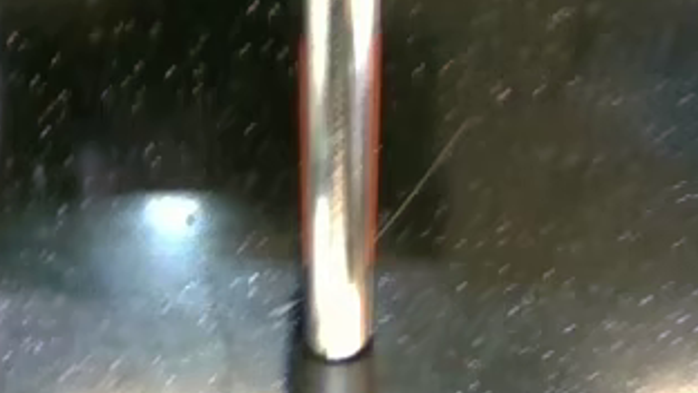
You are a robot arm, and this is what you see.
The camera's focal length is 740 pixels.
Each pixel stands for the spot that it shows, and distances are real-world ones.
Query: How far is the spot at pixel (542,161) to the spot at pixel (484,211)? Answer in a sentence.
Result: Measured point to point, the spot at pixel (542,161) and the spot at pixel (484,211) are 1.2 centimeters apart.
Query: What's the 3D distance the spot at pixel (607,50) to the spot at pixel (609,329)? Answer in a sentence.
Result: The distance of the spot at pixel (607,50) from the spot at pixel (609,329) is about 5.0 centimeters.
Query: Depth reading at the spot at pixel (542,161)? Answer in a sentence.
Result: Relative to the camera, the spot at pixel (542,161) sits at a depth of 12.3 centimeters.
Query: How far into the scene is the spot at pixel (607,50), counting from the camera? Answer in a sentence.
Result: In camera coordinates, the spot at pixel (607,50) has a depth of 11.7 centimeters.
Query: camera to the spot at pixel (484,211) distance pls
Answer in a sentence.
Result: The spot at pixel (484,211) lies at roughly 12.5 centimeters from the camera.
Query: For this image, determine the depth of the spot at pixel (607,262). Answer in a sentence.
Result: The spot at pixel (607,262) appears at a camera distance of 13.3 centimeters.
